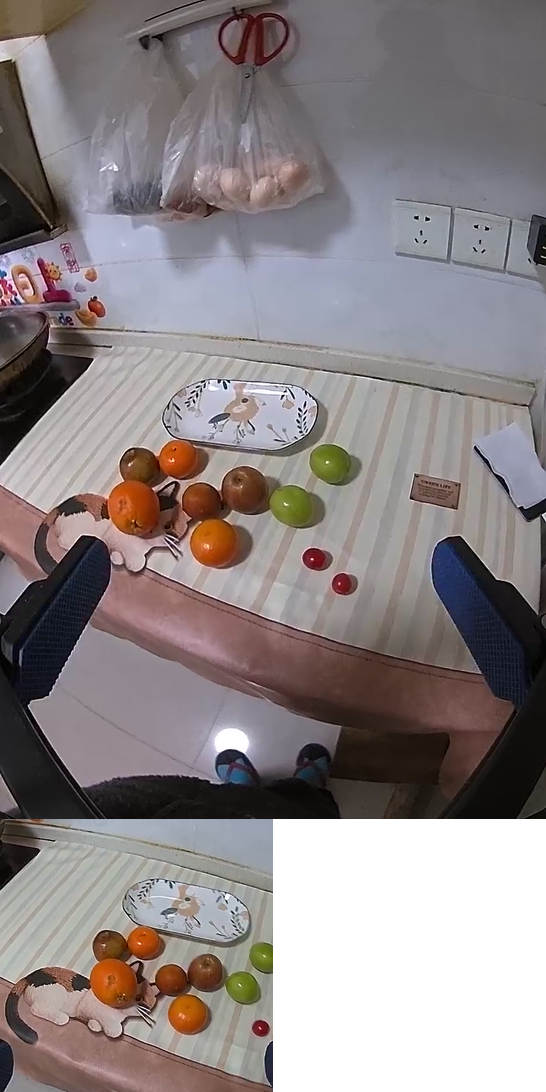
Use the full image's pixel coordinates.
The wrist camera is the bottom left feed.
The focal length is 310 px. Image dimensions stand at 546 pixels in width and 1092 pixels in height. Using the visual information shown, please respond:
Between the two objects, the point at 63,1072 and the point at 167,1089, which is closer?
the point at 167,1089

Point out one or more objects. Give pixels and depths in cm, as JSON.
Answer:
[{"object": "cat-shaped mat", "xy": [55, 998], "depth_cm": 55.4}, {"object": "largest", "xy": [114, 983], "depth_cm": 49.3}, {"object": "empty oval patterned plate", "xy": [226, 930], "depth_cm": 64.0}]

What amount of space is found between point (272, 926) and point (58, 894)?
51.6 centimetres

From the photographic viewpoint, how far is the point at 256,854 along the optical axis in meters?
0.680

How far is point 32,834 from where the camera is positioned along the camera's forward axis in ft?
2.944

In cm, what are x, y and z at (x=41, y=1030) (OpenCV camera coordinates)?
(-16.7, 13.2, 51.4)

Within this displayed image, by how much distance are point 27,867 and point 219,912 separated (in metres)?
0.530

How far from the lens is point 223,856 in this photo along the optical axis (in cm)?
72.9

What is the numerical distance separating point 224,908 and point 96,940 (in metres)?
0.305

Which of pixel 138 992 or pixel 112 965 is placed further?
pixel 138 992

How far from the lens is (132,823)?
2.498 feet

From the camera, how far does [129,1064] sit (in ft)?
1.566

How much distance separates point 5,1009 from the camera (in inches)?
21.19

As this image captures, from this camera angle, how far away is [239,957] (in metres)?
0.605

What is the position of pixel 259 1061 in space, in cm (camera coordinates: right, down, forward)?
(20.7, 17.9, 47.0)

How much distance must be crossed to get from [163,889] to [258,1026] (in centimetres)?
37.7

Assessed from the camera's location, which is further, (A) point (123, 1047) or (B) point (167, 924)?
(B) point (167, 924)

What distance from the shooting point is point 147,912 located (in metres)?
0.672
